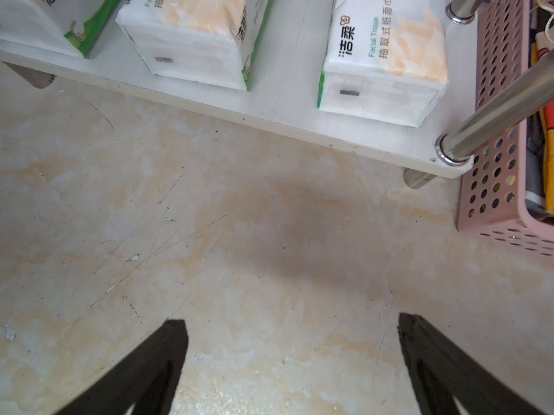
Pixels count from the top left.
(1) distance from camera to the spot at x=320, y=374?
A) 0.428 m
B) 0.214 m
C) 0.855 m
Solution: B
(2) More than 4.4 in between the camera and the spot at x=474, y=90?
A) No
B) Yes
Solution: B
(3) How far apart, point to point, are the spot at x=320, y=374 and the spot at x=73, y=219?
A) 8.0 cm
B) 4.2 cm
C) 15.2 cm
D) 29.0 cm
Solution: D
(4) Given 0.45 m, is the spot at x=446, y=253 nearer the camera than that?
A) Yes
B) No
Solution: A
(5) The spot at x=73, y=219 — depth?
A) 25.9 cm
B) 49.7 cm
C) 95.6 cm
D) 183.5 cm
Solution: A
